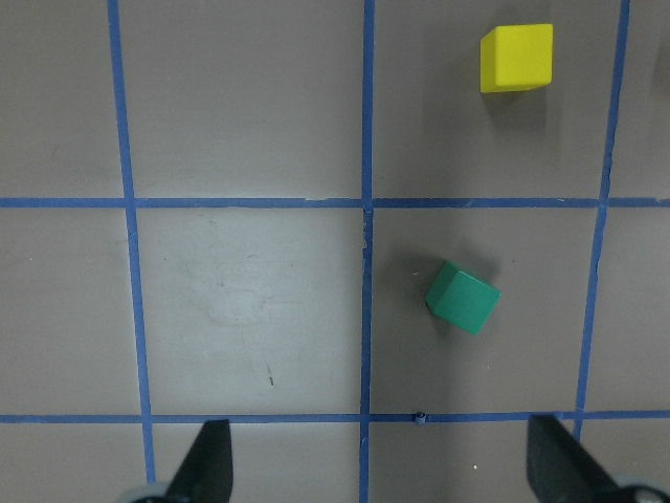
[request] How far does the camera sit from the yellow cube at [515, 52] in mm?
[reply] 418 mm
[request] Judging by the image, how wide do you think the green cube at [462, 299] is in mm?
[reply] 64 mm
[request] Planning a pinch grasp on the yellow cube at [515, 52]: how wide is it in mm?
[reply] 62 mm
[request] what depth is the green cube at [462, 299] at
[mm]
[reply] 458 mm
